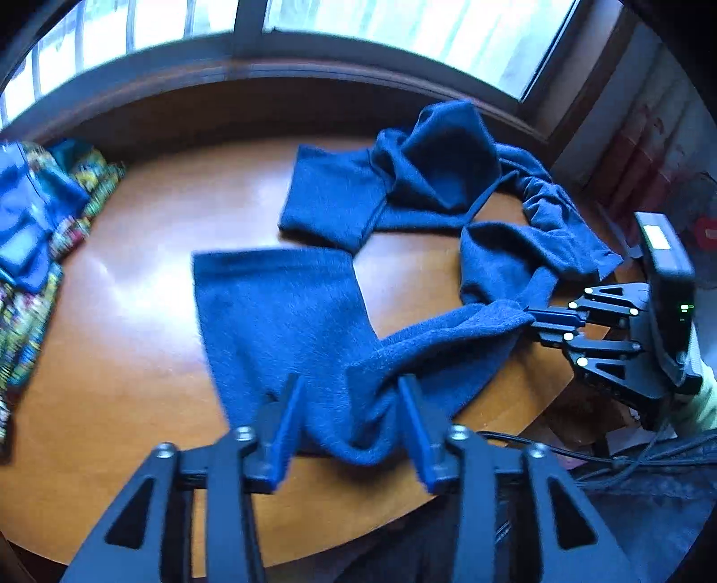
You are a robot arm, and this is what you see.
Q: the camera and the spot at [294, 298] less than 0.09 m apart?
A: no
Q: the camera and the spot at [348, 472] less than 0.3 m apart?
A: yes
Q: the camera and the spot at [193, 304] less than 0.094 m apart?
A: no
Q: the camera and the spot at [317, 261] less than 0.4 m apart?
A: yes
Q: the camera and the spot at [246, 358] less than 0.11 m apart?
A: no
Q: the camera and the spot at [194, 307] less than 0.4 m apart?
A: yes
